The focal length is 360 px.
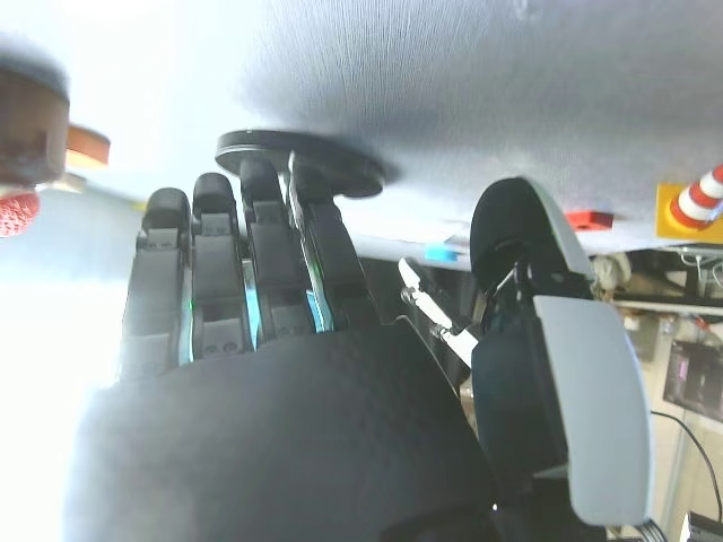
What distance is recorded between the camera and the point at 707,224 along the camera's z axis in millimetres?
134
